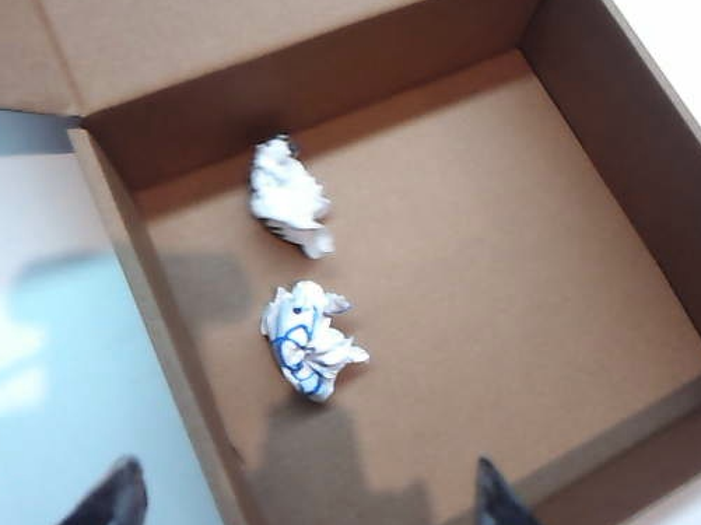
> How far ahead along the tool axis is the box at (579,311) from the TCP (centimeters)? Return JSON.
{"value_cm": 16.0}
> How far apart sideways are the gripper tips and the box at (579,311), and in what direction (centimeters)? Return JSON. Count right as positive.
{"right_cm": 9.9}
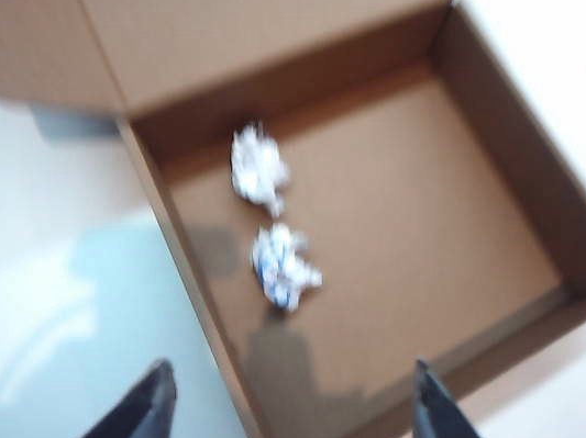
> How far ahead along the tool axis is the box at (462,249) from the TCP (centimeters)? Return JSON.
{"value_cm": 19.0}
> How far apart sideways are the gripper tips and the box at (462,249), and in what direction (centimeters)? Return JSON. Count right as positive.
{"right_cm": 8.3}
